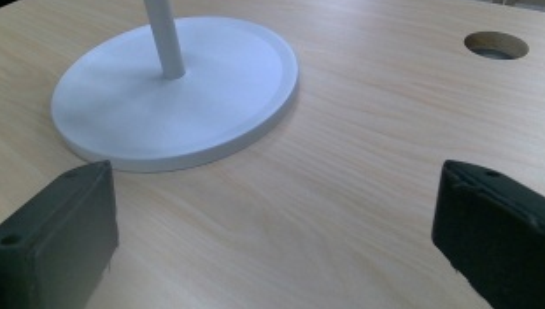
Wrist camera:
From the camera's viewpoint, the closer of pixel (388,195) and pixel (405,114) is pixel (388,195).
From the look of it, pixel (128,174) is 10.0 inches from the camera.
Measured from the camera, pixel (375,257) is 8.1 inches away.
Pixel (291,232) appears at a camera distance of 8.5 inches.
Comparing pixel (535,248) with pixel (498,53), the nearer to the camera is pixel (535,248).
